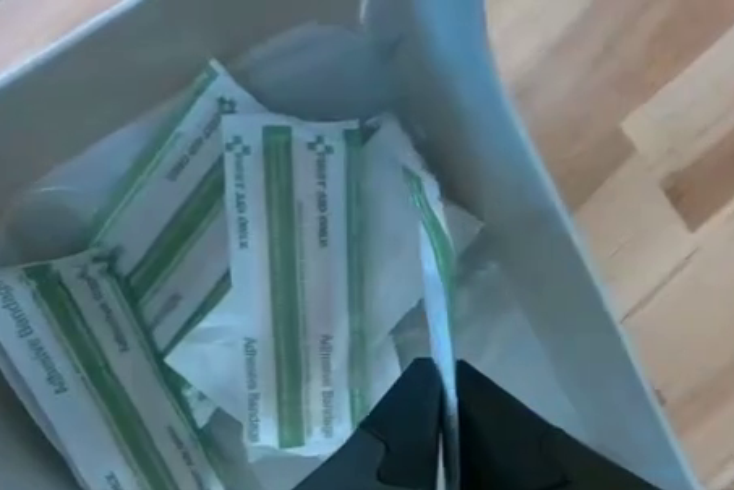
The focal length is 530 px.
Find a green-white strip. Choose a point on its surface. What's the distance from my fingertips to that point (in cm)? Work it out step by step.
Where the fingertips would meet: at (447, 389), depth ≈ 11.0 cm
Green-white strip: at (285, 283), depth ≈ 14.5 cm
Forward = object depth − fingertip depth = 14.5 − 11.0 = 3.5 cm
Right of the fingertips ≈ -4.1 cm
Down from the fingertips ≈ -2.3 cm
Straight-line distance = √(forward² + right² + down²) = √(3.5² + (-4.1)² + (-2.3)²) = 5.9 cm
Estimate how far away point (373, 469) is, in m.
0.062
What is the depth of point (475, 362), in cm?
17.0
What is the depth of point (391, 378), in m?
0.159
